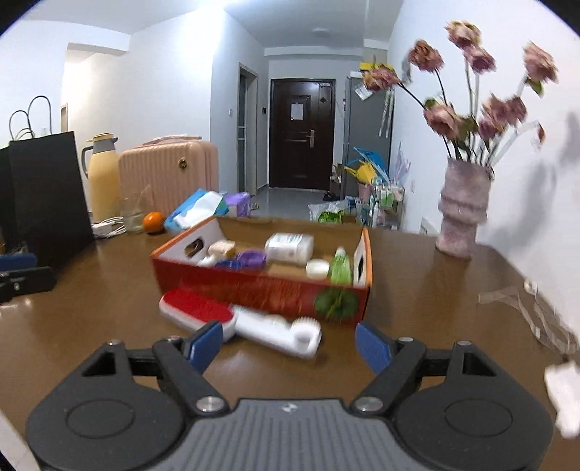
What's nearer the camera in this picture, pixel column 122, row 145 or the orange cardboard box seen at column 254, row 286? the orange cardboard box seen at column 254, row 286
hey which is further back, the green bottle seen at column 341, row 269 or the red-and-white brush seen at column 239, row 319 the green bottle
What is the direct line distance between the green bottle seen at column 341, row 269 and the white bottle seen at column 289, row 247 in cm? 10.6 centimeters
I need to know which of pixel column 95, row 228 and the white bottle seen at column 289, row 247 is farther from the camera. pixel column 95, row 228
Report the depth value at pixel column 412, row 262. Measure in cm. 55.2 centimeters
